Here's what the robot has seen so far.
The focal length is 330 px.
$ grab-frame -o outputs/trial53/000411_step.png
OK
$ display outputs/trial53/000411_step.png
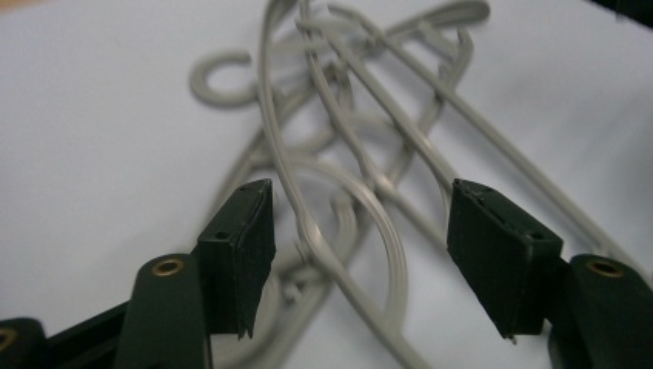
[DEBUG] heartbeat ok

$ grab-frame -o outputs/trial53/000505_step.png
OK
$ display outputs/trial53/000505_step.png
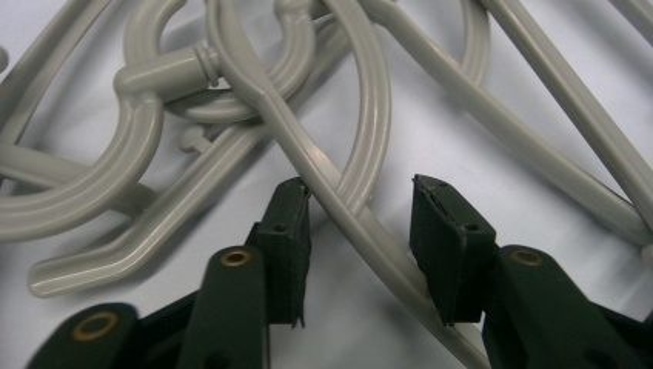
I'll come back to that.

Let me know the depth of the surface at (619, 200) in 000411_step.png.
0.249 m.
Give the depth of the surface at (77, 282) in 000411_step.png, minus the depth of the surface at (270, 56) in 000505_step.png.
0.064 m.
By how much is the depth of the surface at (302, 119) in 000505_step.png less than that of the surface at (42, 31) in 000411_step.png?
0.195 m.
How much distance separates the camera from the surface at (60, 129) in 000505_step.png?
0.113 m.
